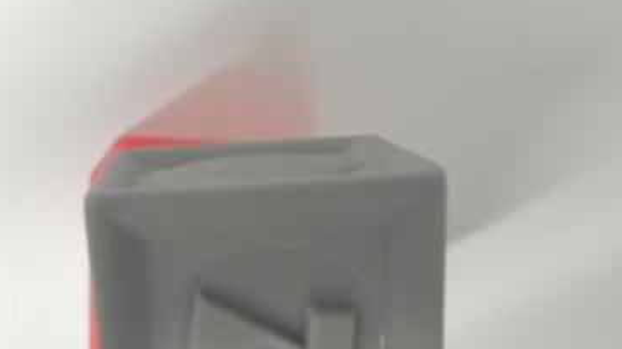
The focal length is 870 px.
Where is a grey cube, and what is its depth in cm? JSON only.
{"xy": [266, 271], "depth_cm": 12.9}
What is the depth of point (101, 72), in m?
0.224
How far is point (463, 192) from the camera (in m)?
0.233
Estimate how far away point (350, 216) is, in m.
0.126
